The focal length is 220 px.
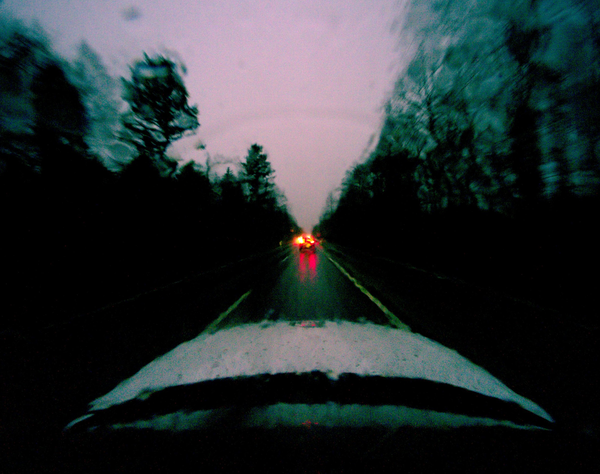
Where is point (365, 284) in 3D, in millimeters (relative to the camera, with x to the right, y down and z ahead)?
(1914, 1493, 6996)

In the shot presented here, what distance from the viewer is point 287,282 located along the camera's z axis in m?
7.57

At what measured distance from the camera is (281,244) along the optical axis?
4970 cm

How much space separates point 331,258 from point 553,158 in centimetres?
1203

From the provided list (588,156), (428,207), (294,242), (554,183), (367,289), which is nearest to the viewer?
(367,289)

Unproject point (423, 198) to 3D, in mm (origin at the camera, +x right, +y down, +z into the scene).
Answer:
(9759, -2988, 18320)

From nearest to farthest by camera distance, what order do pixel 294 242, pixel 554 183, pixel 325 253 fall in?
pixel 554 183
pixel 325 253
pixel 294 242

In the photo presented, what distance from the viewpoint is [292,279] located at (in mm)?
7962

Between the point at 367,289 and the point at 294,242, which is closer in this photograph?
the point at 367,289

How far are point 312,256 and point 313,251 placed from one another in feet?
1.92

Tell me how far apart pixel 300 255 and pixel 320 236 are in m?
26.3

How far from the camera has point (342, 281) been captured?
25.2 ft

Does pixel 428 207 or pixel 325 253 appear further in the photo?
pixel 325 253

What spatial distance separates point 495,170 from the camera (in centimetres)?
1154

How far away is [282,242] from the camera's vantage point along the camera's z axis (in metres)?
49.6

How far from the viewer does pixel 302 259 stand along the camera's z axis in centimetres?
2343

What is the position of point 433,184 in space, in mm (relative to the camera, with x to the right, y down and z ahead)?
(11584, -4511, 20160)

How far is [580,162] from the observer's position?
9243 millimetres

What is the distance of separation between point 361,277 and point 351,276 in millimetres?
455

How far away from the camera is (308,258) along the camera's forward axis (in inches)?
926

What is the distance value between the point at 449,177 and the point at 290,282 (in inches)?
484

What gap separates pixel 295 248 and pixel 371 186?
13.6 metres

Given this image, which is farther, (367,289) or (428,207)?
(428,207)
